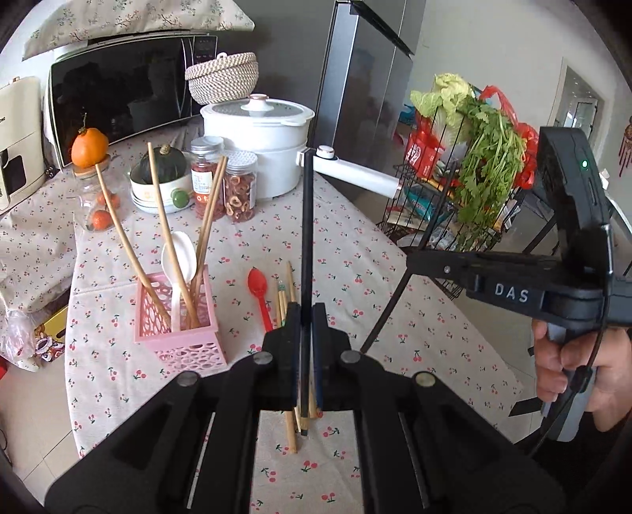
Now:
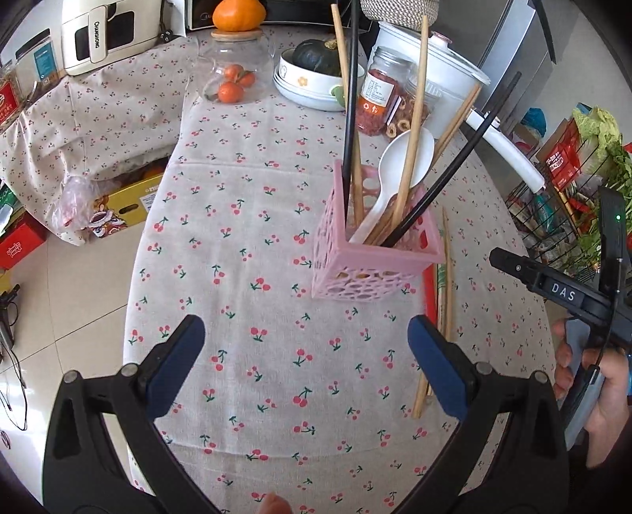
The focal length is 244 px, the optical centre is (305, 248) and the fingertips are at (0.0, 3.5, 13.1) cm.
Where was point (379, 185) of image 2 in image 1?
[169, 284]
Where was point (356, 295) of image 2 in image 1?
[200, 366]
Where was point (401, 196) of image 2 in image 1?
[183, 290]
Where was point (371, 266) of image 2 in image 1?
[177, 346]
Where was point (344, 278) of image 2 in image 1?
[172, 357]
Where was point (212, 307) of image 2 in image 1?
[114, 396]
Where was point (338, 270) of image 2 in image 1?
[159, 354]
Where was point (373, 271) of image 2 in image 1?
[182, 348]
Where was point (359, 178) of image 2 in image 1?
[148, 285]
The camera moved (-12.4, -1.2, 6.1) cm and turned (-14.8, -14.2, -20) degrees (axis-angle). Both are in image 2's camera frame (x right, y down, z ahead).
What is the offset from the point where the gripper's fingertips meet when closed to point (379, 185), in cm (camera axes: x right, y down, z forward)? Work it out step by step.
In image 1: (169, 284)
Lens distortion: too large to triangulate
Depth ≈ 17.7 cm
Right of the camera ≈ 5.7 cm
Down from the camera ≈ -4.9 cm
Offset = (right, down, depth) - fingertips = (5.7, -4.9, 17.7) - (0.0, 3.5, 13.1) = (5.7, -8.4, 4.6) cm
Is that point where the fingertips would close? no
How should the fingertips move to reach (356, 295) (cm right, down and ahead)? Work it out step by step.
In image 1: (200, 366)
Lens distortion: too large to triangulate
Depth ≈ 20.7 cm
Right of the camera ≈ 4.5 cm
Down from the camera ≈ 4.0 cm
Offset = (right, down, depth) - fingertips = (4.5, 4.0, 20.7) - (0.0, 3.5, 13.1) = (4.5, 0.5, 7.6) cm
Is that point where the fingertips would close? no
